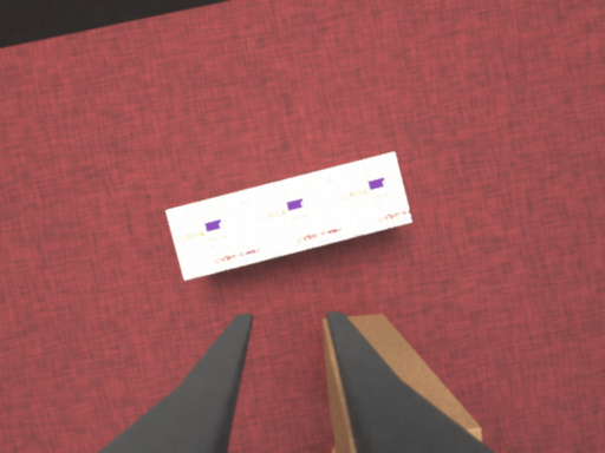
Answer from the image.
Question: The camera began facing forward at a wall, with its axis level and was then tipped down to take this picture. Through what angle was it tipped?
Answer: 88 degrees

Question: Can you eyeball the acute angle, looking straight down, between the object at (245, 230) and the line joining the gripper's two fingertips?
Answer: 14 degrees

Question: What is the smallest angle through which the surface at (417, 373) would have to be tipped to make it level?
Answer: 90 degrees

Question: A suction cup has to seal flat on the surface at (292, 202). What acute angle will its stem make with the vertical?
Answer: 0 degrees

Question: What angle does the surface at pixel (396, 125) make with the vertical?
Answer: 90 degrees

